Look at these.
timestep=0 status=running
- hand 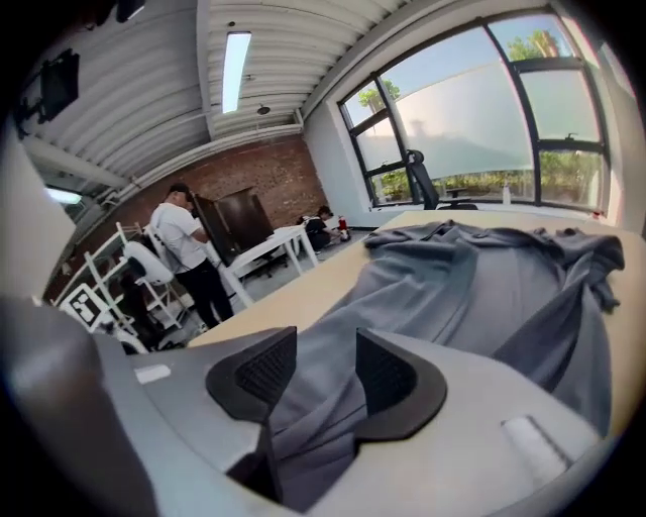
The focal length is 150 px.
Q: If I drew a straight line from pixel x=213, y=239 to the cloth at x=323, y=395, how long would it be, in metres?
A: ~0.88 m
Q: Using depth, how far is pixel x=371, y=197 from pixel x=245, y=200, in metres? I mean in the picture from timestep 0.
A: ~2.33 m
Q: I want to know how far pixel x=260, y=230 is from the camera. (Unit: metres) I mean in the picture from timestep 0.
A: ~1.24 m
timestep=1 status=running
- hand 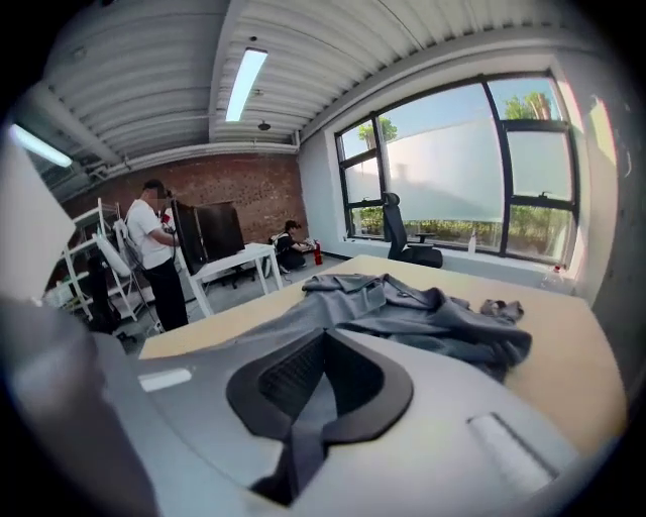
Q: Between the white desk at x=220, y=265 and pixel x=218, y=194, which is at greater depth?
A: pixel x=218, y=194
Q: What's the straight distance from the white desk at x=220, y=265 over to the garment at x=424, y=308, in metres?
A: ~1.34 m
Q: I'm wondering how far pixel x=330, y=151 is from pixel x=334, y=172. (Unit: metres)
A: ~0.40 m
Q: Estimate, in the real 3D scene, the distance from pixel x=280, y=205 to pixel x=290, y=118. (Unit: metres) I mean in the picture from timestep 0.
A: ~1.98 m
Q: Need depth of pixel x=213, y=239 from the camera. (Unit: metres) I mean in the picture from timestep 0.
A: ~0.71 m
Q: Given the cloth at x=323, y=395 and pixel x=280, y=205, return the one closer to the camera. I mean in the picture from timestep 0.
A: the cloth at x=323, y=395
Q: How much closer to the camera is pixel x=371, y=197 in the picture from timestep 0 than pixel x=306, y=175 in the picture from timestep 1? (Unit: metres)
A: 0.46 m
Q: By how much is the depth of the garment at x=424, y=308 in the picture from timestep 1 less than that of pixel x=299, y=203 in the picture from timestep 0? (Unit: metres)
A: 2.89 m
